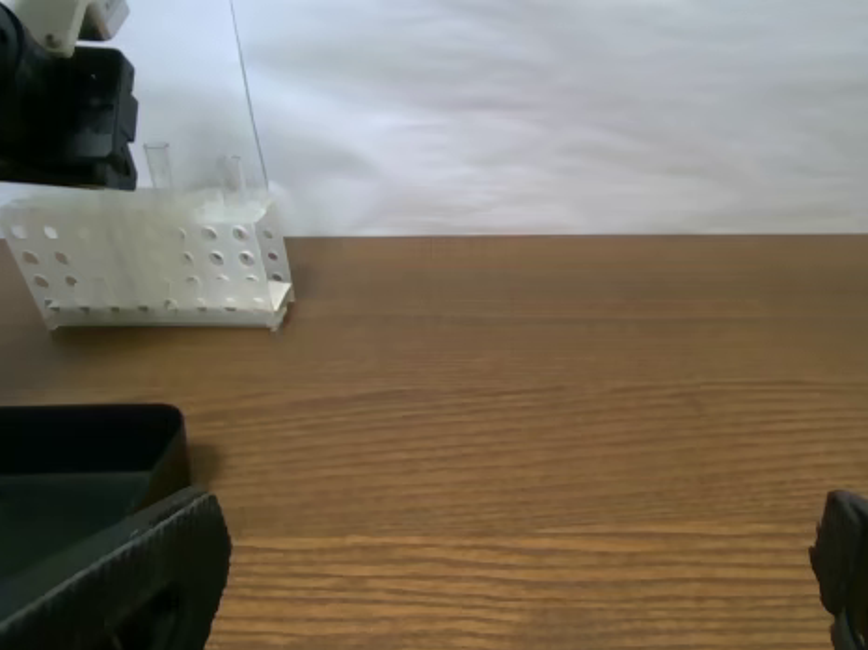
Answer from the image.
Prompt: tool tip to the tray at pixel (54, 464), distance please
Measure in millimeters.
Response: ~351 millimeters

